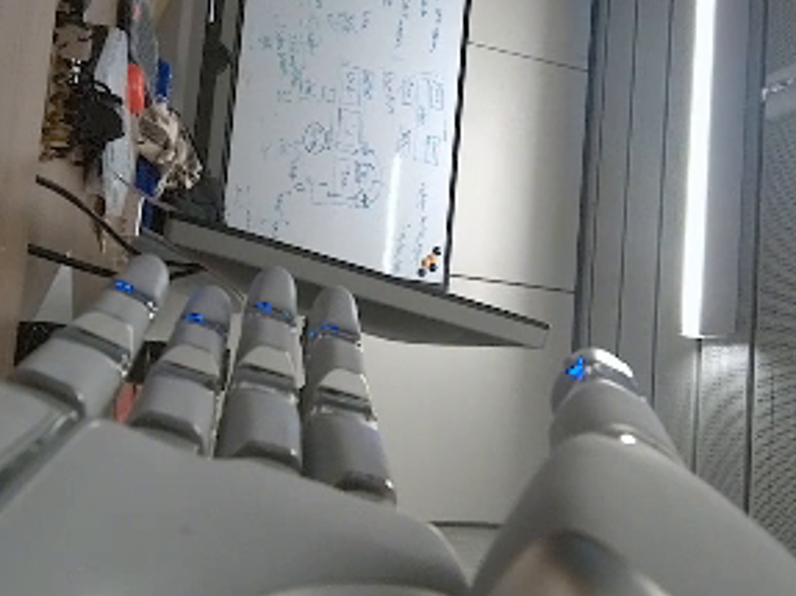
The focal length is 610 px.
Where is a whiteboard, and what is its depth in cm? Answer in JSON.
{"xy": [348, 92], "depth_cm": 204.3}
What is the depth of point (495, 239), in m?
2.393
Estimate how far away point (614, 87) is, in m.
2.381
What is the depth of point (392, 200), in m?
2.060
